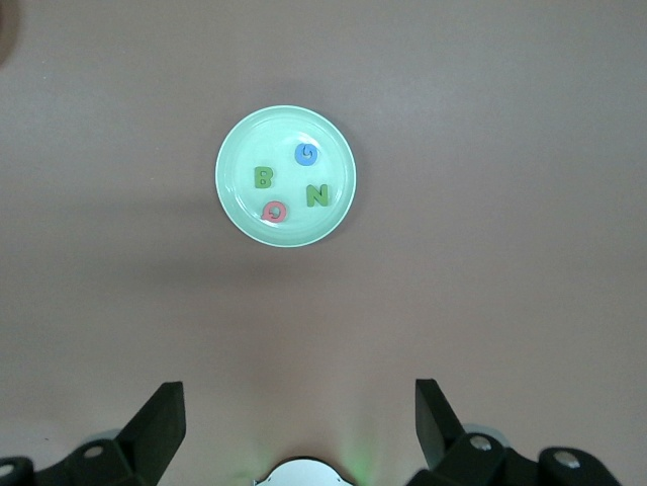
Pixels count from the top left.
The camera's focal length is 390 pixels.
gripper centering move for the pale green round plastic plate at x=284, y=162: 45 mm left, then 131 mm up.
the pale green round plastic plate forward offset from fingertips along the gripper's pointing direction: 423 mm.
